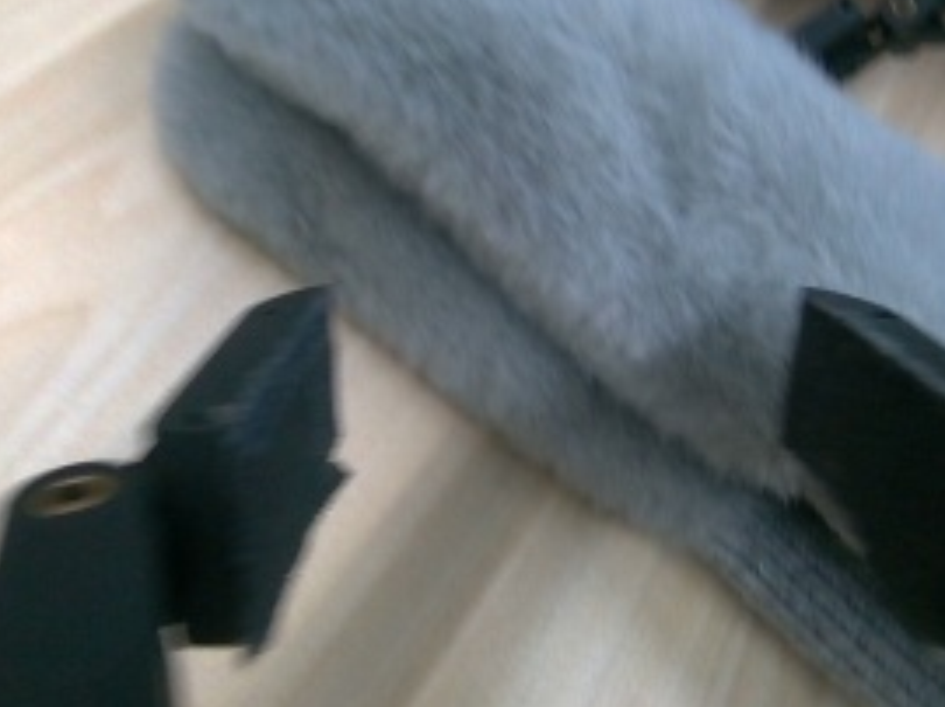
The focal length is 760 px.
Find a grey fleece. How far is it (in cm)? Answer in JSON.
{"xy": [495, 117], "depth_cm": 12.8}
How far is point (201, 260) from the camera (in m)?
0.172
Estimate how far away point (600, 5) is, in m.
0.125
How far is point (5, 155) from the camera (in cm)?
17.4
